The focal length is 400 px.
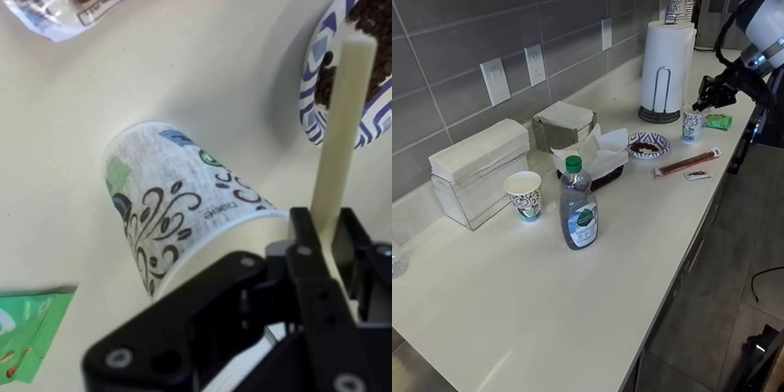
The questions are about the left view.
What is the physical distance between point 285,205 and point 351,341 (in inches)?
12.76

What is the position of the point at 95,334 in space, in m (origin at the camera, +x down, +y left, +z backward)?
(0.124, 0.088, -0.371)

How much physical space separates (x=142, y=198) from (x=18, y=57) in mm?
88

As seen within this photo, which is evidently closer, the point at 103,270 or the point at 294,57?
the point at 294,57

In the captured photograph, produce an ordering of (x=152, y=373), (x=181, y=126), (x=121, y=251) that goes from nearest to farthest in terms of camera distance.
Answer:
(x=152, y=373) → (x=181, y=126) → (x=121, y=251)

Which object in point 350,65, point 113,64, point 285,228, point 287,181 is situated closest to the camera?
point 350,65

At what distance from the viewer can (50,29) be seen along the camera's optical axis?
0.600 ft

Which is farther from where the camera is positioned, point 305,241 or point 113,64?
point 113,64

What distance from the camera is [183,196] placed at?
193mm

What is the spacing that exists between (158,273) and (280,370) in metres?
0.10

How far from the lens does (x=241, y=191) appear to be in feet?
0.65

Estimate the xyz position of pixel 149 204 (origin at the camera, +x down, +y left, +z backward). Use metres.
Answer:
(0.004, 0.023, -0.203)

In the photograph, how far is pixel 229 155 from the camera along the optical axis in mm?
311

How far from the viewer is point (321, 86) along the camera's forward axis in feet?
0.99

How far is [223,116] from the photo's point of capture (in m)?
0.28

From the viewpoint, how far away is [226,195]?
0.19 meters

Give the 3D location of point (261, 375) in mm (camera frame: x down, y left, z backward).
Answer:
(37, -13, -80)

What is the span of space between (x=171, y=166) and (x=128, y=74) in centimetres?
6.1

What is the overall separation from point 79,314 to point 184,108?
193mm

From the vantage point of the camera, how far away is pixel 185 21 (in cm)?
22.8

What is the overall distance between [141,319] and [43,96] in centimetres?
16.0

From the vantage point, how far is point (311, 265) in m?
0.12
